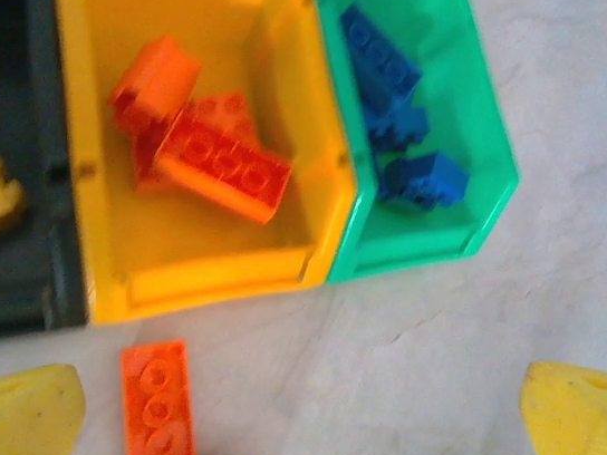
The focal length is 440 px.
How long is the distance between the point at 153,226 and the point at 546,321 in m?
0.320

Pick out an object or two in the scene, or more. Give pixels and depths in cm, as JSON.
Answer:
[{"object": "yellow bin", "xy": [214, 283], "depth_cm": 21.4}, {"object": "green bin", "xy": [421, 253], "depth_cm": 27.7}]

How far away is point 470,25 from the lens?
0.916 feet

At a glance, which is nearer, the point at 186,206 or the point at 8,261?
the point at 8,261

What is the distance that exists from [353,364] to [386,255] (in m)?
0.075

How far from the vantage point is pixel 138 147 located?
0.723 feet

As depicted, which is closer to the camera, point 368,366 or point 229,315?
point 229,315

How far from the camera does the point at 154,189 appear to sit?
0.755 feet

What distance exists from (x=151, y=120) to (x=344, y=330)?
0.171 meters

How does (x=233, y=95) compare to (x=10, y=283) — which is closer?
(x=10, y=283)

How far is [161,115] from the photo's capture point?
0.663 ft

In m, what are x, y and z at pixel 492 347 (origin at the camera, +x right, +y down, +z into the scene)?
(0.143, 0.091, 0.334)

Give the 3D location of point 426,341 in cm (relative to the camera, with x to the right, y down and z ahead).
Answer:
(8.6, 8.0, 30.9)

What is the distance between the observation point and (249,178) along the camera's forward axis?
0.729 ft

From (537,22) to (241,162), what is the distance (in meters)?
0.402

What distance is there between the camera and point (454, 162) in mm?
296

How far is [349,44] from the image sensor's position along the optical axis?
0.260m

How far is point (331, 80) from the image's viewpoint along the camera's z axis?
0.727 ft
